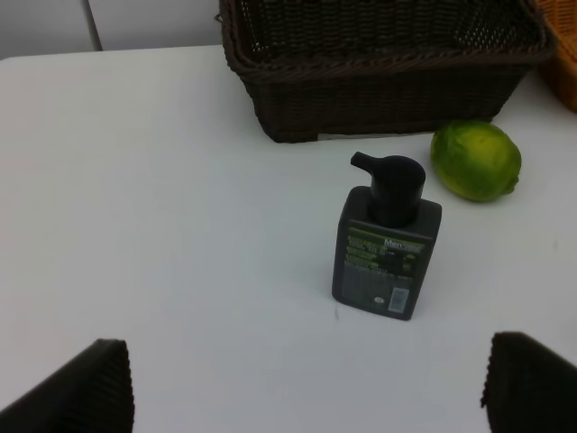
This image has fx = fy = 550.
Sweeping sideways from the photo's centre, which direction gets you to the dark bottle @ (388, 225) before you hit the edge, left or right?
right

Which of the green citrus or the dark bottle @ (388, 225) sits with a smaller gap to the image's lower border?
the dark bottle

For a person standing opposite the camera and facing it, which side of the green citrus is the dark bottle @ (388, 225) on from their point of view, right or left?
right

